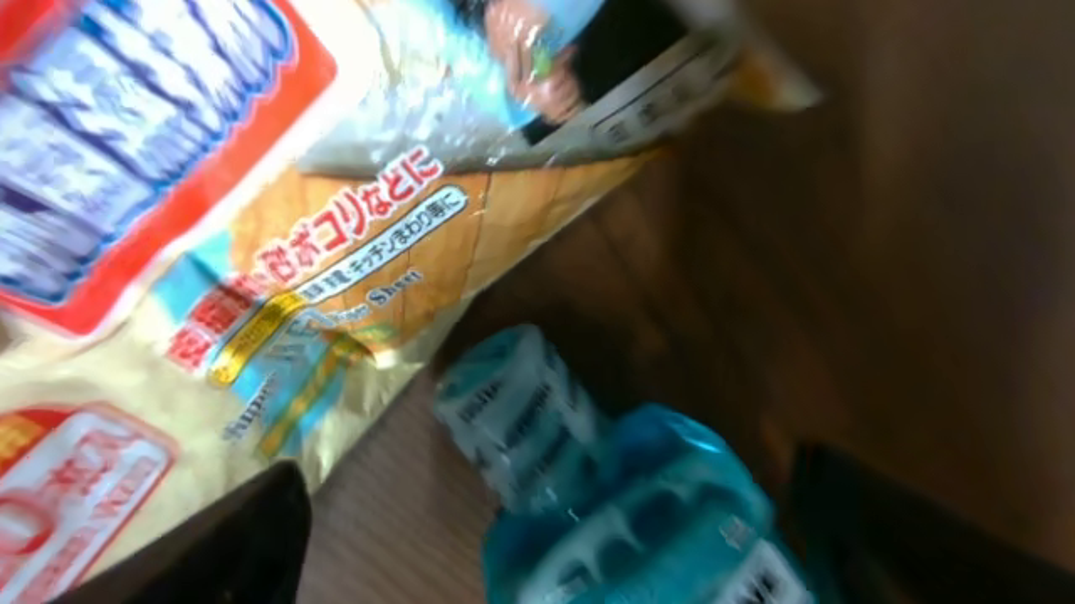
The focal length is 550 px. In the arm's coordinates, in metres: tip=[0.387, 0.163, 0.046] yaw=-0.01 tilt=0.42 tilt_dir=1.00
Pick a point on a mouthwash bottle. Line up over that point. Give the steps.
Mouthwash bottle: at (632, 525)
Going straight down, the gripper lands at: (507, 452)
Offset right in the image ≈ 0.027 m
Offset up in the image ≈ -0.017 m
Image right, in the arm's axes = (cos(yaw), sin(yaw)) = (cos(-0.01), sin(-0.01)) = (1.000, -0.010)
Image up, in the arm's axes = (-sin(yaw), cos(yaw)) = (0.010, 1.000)
Move = offset right * image right + offset up * image up = 0.027 * (1.000, -0.010) + (-0.017) * (0.010, 1.000) = (0.027, -0.017) m
Goal = tip + move = (0.387, 0.163) + (0.027, -0.017) = (0.414, 0.146) m
Distance to move = sqrt(0.027^2 + (-0.017)^2) = 0.032 m
Lined up before the move (within 0.02 m)? 0.032 >= 0.02, so no
